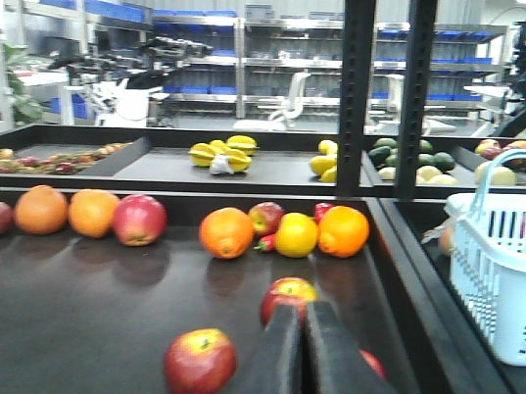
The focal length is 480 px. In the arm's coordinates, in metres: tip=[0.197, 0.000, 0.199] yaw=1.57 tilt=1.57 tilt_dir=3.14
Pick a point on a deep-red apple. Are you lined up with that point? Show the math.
Deep-red apple: at (201, 357)
Going straight down, the gripper lands: below the image
Offset right in the image ≈ -0.081 m
Offset up in the image ≈ 0.291 m
Image right, in the arm's axes = (cos(yaw), sin(yaw)) = (cos(1.57), sin(1.57)) = (0.001, 1.000)
Image up, in the arm's axes = (-sin(yaw), cos(yaw)) = (-1.000, 0.001)
Move = offset right * image right + offset up * image up = -0.081 * (0.001, 1.000) + 0.291 * (-1.000, 0.001) = (-0.291, -0.081) m
Target = tip + move = (0.197, 0.000) + (-0.291, -0.081) = (-0.094, -0.081) m
Length of the move = sqrt((-0.291)^2 + (-0.081)^2) = 0.302 m
Lined up (within 0.02 m)? 0.302 >= 0.02, so no
